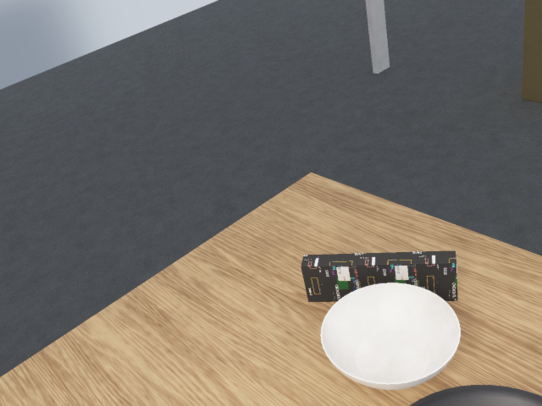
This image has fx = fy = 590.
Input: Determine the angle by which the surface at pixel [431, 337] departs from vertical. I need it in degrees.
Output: 45
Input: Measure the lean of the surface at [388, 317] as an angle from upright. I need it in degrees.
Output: 44
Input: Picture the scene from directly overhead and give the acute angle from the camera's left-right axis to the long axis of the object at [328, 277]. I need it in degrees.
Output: 11
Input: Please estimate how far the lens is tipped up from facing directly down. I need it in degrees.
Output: 58
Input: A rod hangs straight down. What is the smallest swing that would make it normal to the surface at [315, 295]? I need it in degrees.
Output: 90
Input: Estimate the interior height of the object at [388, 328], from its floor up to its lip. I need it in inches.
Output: 1.6
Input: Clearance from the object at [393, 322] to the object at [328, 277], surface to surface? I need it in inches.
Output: 0.7
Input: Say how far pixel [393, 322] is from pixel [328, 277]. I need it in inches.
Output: 3.4
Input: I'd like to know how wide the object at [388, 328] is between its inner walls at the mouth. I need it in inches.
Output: 5.1
